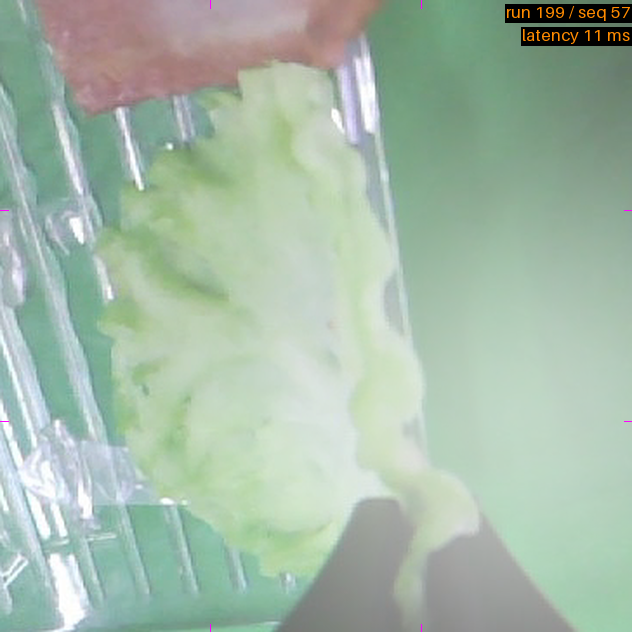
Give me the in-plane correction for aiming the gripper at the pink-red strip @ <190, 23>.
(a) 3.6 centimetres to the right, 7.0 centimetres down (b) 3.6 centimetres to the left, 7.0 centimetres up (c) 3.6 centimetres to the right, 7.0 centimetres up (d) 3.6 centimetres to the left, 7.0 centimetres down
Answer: b
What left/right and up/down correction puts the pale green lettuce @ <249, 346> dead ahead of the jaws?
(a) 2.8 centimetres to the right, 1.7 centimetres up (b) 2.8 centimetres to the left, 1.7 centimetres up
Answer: b
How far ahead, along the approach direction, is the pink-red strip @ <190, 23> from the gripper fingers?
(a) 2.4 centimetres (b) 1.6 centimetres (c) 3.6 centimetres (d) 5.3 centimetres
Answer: d
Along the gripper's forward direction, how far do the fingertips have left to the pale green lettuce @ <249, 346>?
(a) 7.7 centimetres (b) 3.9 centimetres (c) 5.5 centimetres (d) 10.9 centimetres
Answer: b
